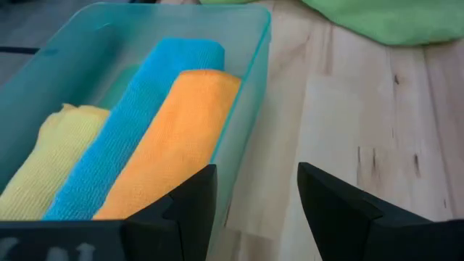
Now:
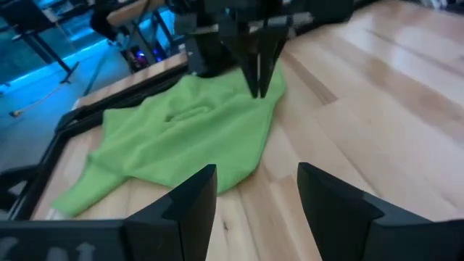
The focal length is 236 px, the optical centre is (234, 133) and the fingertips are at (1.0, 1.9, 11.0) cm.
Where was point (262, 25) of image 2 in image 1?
out of view
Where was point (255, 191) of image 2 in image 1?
[449, 60]
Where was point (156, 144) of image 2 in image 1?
out of view
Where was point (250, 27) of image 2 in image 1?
out of view
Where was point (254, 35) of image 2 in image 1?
out of view
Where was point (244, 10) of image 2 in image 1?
out of view
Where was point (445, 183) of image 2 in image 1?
out of view
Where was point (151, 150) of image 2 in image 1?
out of view
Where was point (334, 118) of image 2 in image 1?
out of view
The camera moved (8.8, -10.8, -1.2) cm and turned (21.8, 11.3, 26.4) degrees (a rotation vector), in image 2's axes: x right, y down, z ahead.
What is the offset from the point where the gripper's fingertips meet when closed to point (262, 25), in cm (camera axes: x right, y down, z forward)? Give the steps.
Same point in image 1: out of view, so can't triangulate
Depth by eye ~ 25.0 cm
Right of the camera = (x - centre x) * depth / focal length = (262 - 234) * 25.0 / 236 = 3.0 cm
Down from the camera = (y - centre y) * depth / focal length = (25 - 133) * 25.0 / 236 = -11.4 cm
Offset = (right, down, depth) - fingertips = (3.0, -11.4, 25.0) - (1.0, 1.9, 11.0) = (2.0, -13.3, 14.0) cm
Between the fingers? no
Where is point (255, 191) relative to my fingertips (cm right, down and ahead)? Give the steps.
Same point in image 1: (449, 60)
Lens distortion: small
With the camera's turn undone = (449, 60) rotated by (-21.8, -11.3, -26.4) degrees = (339, 92)
Shift in y = 92 - 191 = -99 px
Pixels from centre = 92 - 133 = -41 px
Depth = (focal length * move down - pixels from centre * move ahead) / shift = (236 * (-10.8) - (-41) * (-1.2)) / (-99) = (-2548.8 - 49.2) / (-99) = -2598 / (-99) = 26.2 cm
Right of the camera = (x - centre x) * depth / focal length = (255 - 234) * 26.2 / 236 = 2.3 cm
Down from the camera = (y - centre y) * depth / focal length = (191 - 133) * 26.2 / 236 = 6.4 cm
Offset = (right, down, depth) - fingertips = (2.3, 6.4, 26.2) - (1.0, 1.9, 11.0) = (1.3, 4.5, 15.2) cm
Between the fingers? no
